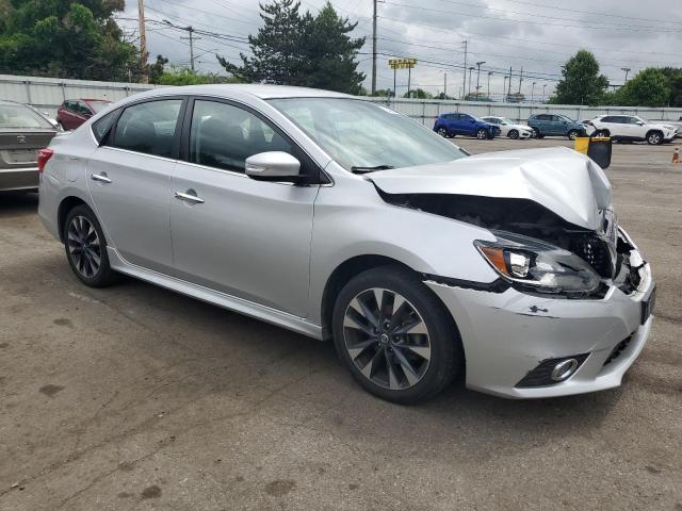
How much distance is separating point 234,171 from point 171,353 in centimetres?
122

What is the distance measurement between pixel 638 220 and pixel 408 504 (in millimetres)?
7170

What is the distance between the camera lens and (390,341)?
3.06m

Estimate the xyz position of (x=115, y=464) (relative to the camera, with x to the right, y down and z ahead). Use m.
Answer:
(-1.00, 0.93, 2.66)

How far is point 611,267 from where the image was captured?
119 inches

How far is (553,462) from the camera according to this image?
8.75 ft

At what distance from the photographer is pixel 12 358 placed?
12.3ft

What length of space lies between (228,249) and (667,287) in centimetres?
378

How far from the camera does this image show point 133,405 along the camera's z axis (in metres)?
3.18

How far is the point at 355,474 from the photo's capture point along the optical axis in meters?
2.59

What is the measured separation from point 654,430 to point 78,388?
3.03m

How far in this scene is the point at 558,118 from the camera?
3516cm

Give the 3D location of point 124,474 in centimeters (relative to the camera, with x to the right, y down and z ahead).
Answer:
(-94, 95, 260)

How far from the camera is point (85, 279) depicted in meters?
5.00

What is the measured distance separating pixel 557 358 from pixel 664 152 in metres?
24.7

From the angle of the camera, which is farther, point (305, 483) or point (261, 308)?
point (261, 308)

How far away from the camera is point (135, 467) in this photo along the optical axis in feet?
8.66

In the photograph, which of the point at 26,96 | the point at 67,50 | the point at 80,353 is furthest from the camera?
the point at 67,50

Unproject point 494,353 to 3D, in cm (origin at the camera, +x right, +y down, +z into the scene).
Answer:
(71, 45, 276)

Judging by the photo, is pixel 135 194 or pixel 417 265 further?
pixel 135 194

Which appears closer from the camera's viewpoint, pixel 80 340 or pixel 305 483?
pixel 305 483

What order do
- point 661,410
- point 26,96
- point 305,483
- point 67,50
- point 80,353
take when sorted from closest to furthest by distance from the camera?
point 305,483, point 661,410, point 80,353, point 26,96, point 67,50

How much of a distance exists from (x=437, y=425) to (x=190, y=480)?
3.93 feet
